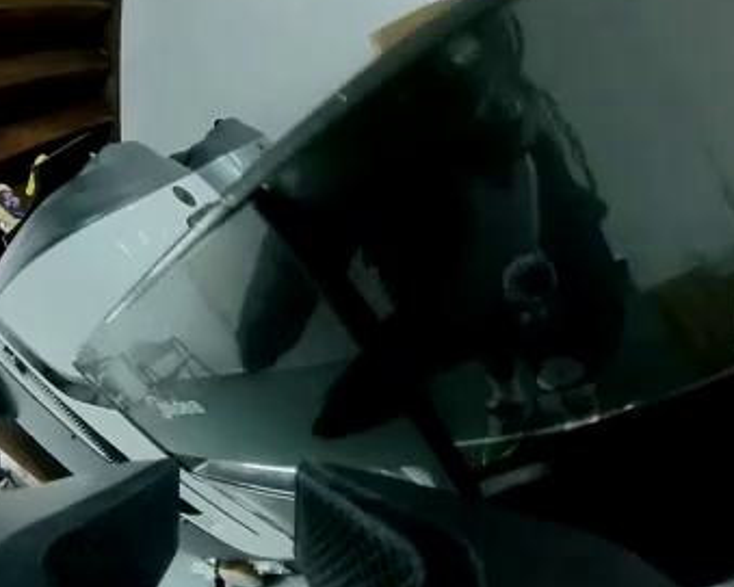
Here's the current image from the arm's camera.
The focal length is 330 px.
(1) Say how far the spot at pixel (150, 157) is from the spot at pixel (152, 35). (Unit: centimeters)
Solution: 117.5
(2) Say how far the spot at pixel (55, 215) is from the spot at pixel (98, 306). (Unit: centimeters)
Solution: 15.7
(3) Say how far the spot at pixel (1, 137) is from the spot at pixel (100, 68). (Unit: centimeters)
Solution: 58.8
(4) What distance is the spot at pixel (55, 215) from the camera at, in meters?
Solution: 0.312
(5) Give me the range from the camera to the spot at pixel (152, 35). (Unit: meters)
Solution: 1.039
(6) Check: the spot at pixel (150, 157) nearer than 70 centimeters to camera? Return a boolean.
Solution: true
